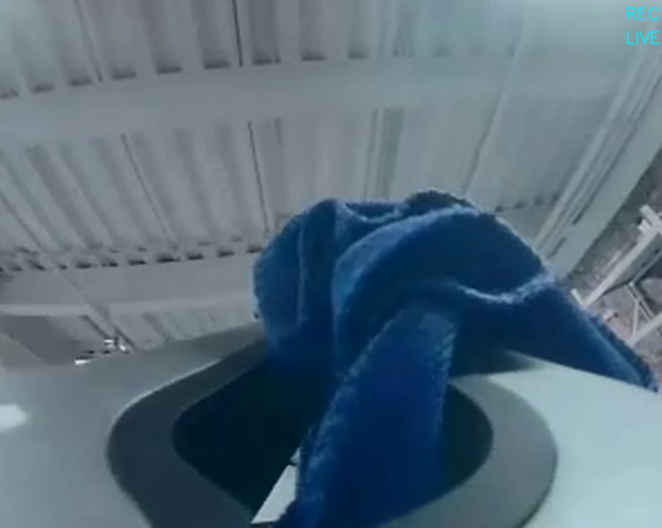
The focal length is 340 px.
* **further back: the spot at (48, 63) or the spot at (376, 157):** The spot at (376, 157).
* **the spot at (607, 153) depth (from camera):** 2.0 m.
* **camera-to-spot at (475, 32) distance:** 1.4 m.
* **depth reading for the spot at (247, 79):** 1.4 m.
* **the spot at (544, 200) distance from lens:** 2.9 m.
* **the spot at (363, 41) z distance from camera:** 1.4 m.
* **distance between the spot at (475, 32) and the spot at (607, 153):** 1.4 m.
